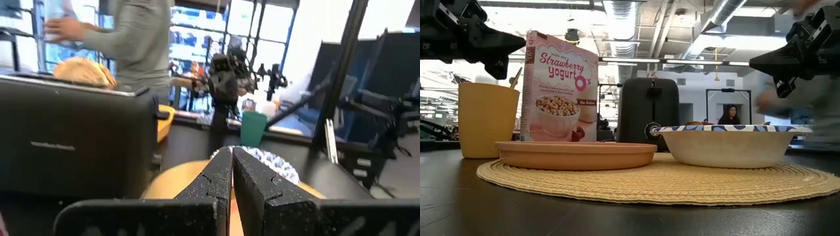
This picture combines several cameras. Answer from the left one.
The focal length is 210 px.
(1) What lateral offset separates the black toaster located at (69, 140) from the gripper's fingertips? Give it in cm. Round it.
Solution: left: 21 cm
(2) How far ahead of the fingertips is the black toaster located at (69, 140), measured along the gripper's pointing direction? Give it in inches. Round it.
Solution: 7 in
